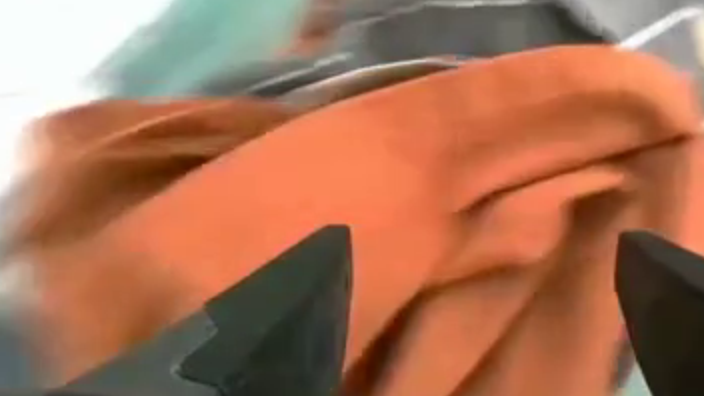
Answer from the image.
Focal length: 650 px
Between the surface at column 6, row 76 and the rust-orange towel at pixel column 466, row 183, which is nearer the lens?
the rust-orange towel at pixel column 466, row 183
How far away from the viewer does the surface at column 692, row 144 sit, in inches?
6.9 in
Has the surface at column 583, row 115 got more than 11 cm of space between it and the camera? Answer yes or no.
yes
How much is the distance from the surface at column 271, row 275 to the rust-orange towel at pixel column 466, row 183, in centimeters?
9.8 cm
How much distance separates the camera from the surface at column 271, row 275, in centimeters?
8.8 cm
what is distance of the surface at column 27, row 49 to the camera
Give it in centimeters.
24.5 cm
